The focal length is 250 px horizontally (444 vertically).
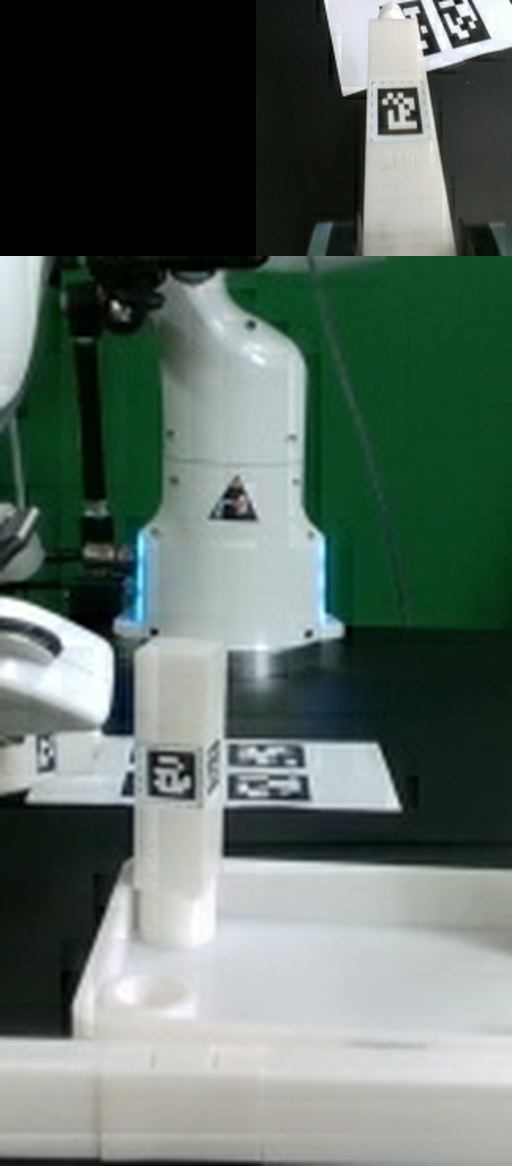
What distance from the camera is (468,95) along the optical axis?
0.221m

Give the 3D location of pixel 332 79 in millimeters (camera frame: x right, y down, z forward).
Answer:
(-42, -22, 206)

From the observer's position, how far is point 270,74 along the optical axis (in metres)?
0.199

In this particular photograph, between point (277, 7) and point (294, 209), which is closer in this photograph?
point (294, 209)

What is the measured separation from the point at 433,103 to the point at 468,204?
0.185 feet

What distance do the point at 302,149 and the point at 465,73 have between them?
0.148 meters

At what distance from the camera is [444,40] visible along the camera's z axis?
24.5 cm

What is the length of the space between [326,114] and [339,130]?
0.042 ft

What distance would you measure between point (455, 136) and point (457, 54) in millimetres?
61

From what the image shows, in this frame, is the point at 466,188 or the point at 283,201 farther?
the point at 466,188

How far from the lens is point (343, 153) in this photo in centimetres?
18.1

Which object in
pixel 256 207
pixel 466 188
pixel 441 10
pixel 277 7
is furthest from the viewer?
pixel 441 10

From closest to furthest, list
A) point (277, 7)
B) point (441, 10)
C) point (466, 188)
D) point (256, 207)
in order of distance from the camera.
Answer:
1. point (256, 207)
2. point (466, 188)
3. point (277, 7)
4. point (441, 10)

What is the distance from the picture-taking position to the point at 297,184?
0.550 ft

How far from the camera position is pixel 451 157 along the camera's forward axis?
0.192m

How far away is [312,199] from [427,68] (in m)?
0.120

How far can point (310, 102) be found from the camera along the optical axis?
19.4cm

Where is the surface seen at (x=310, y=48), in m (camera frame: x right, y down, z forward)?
(-0.063, -0.039, 0.215)

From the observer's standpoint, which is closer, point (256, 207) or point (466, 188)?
point (256, 207)

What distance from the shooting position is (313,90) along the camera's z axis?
19.9cm

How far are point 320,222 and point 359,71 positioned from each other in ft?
0.270

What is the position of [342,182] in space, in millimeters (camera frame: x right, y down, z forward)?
(-28, 21, 172)

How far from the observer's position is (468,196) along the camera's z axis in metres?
0.181
